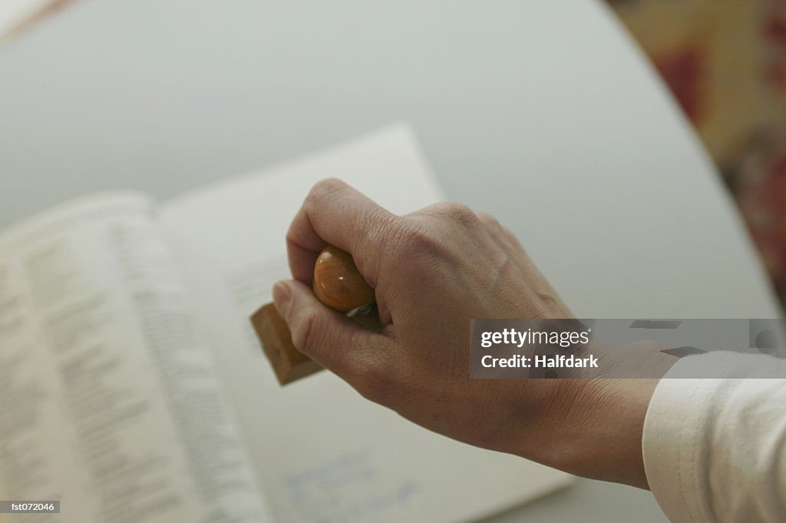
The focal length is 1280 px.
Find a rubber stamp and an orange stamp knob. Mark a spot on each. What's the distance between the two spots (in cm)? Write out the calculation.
Rubber stamp: at (332, 296), depth ≈ 51.0 cm
Orange stamp knob: at (339, 282), depth ≈ 50.7 cm
Offset in the image plane ≈ 0.6 cm
Depth offset = 51.0 - 50.7 = 0.3 cm
Straight-line distance = √(offset in the image plane² + depth offset²) = √(0.6² + 0.3²) = 0.7 cm
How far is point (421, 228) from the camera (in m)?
0.50
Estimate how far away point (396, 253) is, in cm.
49.3
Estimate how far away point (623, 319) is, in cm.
62.0
